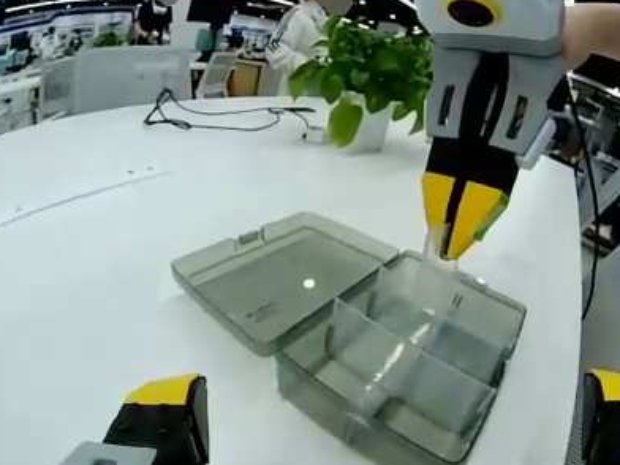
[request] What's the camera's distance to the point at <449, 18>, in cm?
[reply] I'd estimate 13 cm.
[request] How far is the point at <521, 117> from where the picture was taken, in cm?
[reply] Looks like 14 cm.
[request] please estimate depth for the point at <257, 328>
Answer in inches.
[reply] Maybe 8 in.
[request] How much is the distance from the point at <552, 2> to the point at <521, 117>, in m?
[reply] Around 0.07 m.
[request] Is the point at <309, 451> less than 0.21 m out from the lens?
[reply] yes
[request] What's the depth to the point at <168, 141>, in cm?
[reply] Somewhere near 61 cm.
